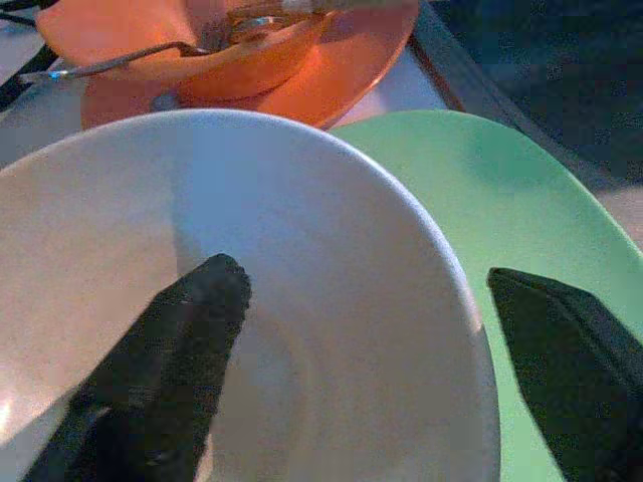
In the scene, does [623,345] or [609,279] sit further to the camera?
[609,279]

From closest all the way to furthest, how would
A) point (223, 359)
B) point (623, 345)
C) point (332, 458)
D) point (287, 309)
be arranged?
point (623, 345) < point (223, 359) < point (332, 458) < point (287, 309)

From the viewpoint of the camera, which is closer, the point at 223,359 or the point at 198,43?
the point at 223,359

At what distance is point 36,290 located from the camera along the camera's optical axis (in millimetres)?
122

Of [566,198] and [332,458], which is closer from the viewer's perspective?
[332,458]

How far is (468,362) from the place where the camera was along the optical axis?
0.08 meters

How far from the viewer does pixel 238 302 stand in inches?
3.85

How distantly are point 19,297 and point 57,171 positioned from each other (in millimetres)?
40

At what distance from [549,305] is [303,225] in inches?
2.74

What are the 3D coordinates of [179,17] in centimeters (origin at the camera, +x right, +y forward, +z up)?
(-9.5, 26.6, 14.9)

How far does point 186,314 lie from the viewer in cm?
7.0

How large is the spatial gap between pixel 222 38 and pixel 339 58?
85mm

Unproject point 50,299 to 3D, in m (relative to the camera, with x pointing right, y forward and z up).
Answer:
(-0.085, 0.125, -0.018)

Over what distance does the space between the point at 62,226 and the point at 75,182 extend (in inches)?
0.58

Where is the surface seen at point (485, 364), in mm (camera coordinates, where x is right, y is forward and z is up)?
(33, 81, -25)

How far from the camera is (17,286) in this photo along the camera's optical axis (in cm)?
11.9

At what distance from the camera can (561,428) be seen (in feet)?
0.24

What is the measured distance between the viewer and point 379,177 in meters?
0.10

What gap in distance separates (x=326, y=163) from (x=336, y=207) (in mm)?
13

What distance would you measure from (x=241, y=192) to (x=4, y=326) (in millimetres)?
79

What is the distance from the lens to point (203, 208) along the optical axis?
13.1 centimetres

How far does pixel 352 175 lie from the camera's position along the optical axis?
0.348ft

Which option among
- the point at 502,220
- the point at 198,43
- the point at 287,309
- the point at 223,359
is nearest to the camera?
the point at 223,359
